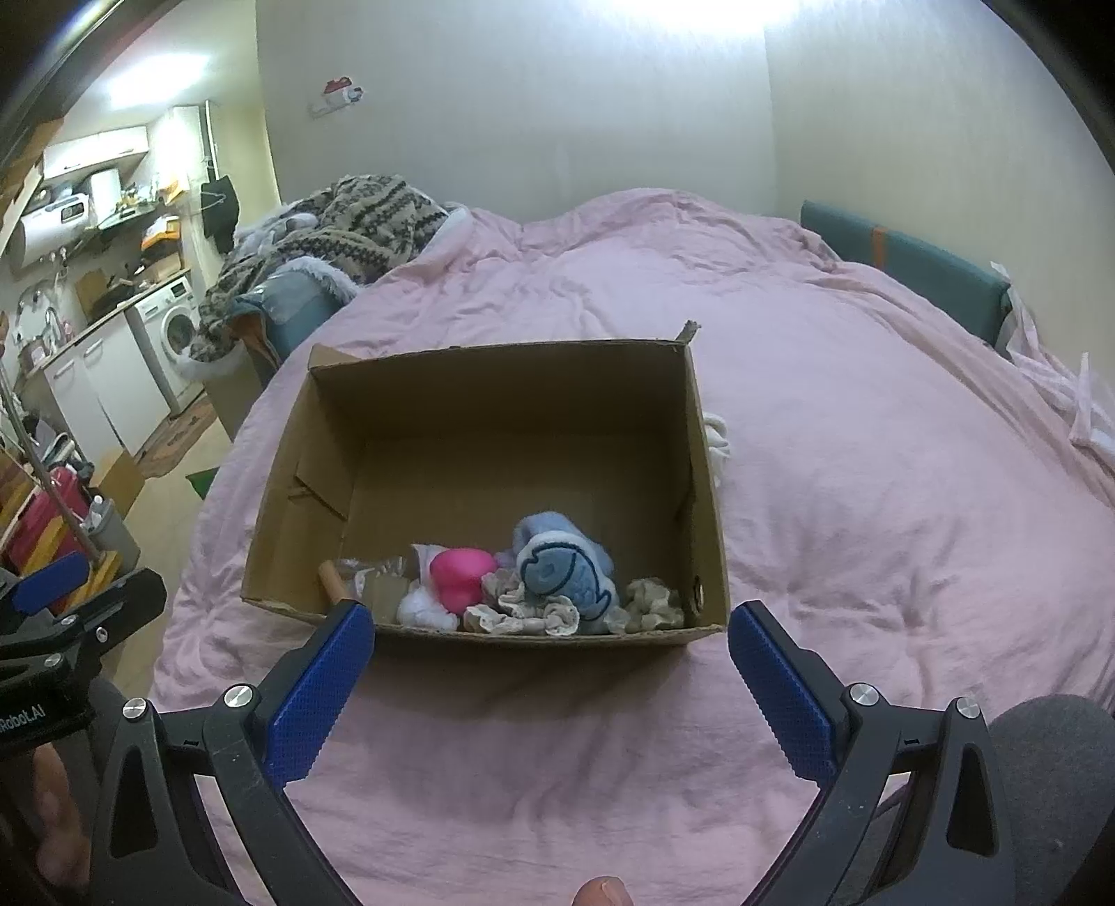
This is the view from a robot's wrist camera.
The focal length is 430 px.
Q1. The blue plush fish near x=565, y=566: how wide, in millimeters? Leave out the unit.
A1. 47

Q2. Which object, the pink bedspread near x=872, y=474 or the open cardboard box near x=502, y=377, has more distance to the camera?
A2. pink bedspread

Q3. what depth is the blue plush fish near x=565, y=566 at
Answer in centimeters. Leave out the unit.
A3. 24.4

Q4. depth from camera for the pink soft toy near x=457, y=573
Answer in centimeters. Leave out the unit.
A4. 27.3

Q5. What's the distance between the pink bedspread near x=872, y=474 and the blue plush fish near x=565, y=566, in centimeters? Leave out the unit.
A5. 34.0

